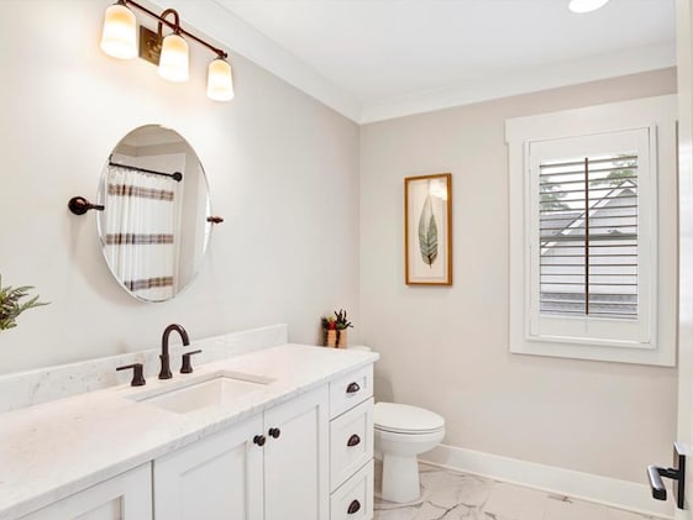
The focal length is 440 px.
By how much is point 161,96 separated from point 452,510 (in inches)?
99.1

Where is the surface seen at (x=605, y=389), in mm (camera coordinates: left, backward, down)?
(-1487, -2537, 744)

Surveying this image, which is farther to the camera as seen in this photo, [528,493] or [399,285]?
[399,285]

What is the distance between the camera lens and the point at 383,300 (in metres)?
3.22

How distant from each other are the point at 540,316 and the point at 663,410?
771 mm

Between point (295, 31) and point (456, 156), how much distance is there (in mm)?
1321

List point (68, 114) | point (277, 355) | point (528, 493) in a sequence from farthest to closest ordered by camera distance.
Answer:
point (528, 493) → point (277, 355) → point (68, 114)

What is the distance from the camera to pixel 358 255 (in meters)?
3.31

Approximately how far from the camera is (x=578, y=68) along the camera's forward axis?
2595 millimetres

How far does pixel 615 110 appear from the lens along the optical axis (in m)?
2.52

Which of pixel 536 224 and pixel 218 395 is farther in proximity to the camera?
pixel 536 224

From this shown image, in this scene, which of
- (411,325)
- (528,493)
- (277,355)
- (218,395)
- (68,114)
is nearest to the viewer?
(68,114)

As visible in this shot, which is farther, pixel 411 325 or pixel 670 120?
pixel 411 325

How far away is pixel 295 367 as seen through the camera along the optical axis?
1.86 m

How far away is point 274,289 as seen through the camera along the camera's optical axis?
243 cm

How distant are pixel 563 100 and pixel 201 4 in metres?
2.08

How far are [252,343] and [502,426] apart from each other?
1.70 metres

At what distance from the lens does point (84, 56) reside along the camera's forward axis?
1518 millimetres

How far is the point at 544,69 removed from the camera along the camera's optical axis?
105 inches

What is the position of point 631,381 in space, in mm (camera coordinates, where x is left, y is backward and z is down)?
(-1596, -2475, 677)

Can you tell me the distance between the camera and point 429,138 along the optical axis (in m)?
3.06

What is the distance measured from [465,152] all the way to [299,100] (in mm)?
1137

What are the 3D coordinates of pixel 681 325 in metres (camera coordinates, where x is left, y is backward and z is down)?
(-0.66, -0.88, 0.13)
